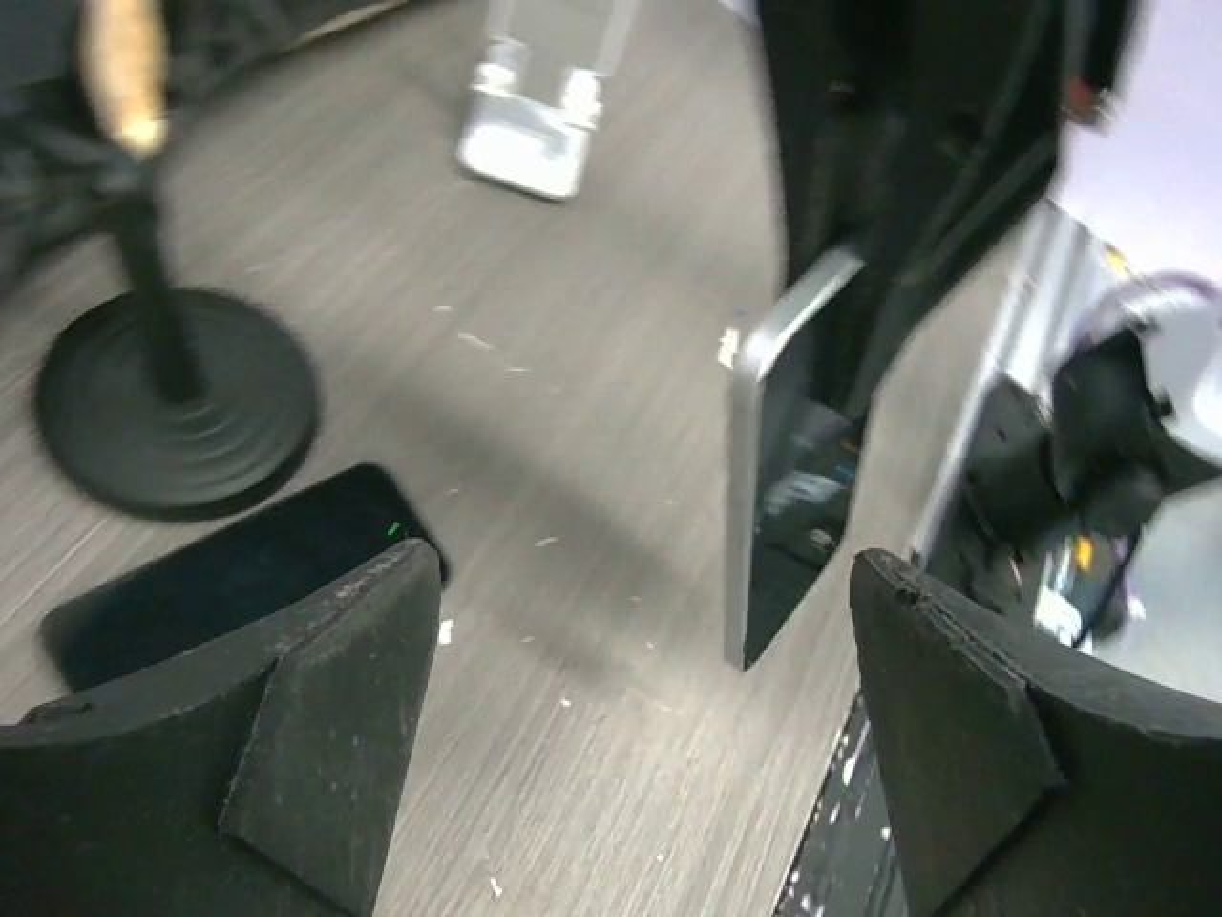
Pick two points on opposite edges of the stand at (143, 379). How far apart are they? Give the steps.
True size ~ 10.3 cm
Edge pixels: (54, 460), (234, 297)
Apparent size = sqrt((234 - 54)**2 + (460 - 297)**2) = 243 px
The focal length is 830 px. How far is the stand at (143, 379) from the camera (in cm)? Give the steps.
Depth = focal length * true size / apparent size = 830 * 10.3 / 243 = 35.2 cm
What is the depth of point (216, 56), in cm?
38.5
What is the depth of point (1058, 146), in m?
0.191
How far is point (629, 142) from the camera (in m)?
0.535
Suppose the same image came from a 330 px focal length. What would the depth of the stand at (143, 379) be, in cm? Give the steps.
Depth = focal length * true size / apparent size = 330 * 10.3 / 243 = 14.0 cm
